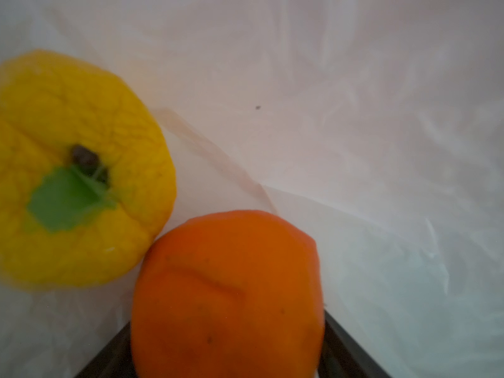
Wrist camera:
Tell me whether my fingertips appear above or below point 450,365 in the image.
Above.
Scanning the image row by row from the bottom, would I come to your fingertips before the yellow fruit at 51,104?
Yes.
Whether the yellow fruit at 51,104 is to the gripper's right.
No.
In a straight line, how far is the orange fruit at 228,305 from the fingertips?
Approximately 37 mm.
